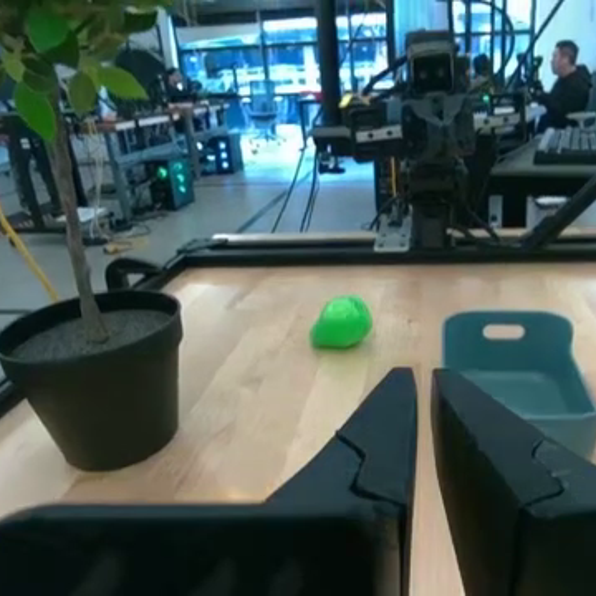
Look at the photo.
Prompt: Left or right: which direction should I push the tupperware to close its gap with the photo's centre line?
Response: left

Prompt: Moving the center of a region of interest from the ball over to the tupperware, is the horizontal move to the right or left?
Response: right

